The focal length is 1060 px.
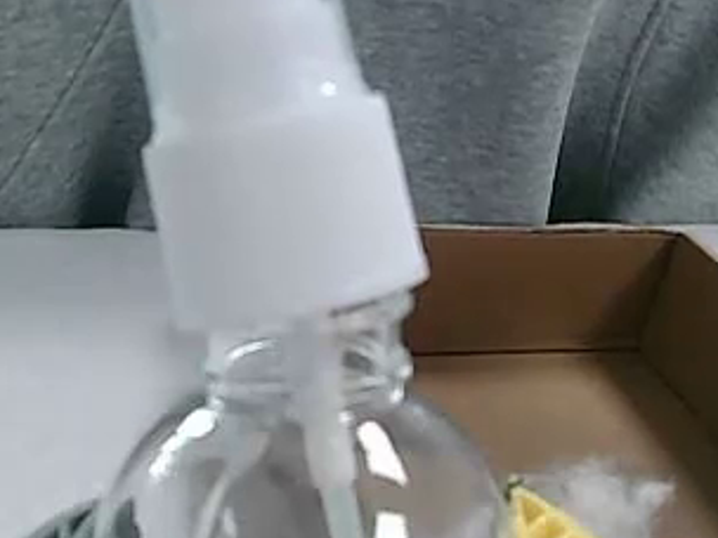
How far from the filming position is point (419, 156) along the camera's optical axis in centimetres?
49.3

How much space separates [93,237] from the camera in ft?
1.50

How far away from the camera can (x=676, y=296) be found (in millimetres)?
430

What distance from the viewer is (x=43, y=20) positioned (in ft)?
1.46

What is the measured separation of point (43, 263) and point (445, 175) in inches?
7.33

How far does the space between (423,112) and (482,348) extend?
0.372 feet

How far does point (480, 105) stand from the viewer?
485 millimetres

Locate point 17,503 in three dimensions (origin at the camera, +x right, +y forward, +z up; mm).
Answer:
(-100, 303, -69)

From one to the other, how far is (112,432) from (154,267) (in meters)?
0.11

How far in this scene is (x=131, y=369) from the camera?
1.216 feet

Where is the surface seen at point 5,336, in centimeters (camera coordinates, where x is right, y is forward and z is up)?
(-13.0, 38.1, -2.5)

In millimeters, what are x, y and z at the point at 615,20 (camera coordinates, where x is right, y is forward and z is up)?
(112, 496, 110)

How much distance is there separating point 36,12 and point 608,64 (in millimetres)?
258

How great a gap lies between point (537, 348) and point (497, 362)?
20 millimetres

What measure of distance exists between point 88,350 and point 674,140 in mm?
309

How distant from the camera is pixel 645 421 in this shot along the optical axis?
0.41m

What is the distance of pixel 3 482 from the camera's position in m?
0.31

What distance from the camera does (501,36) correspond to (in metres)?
0.47
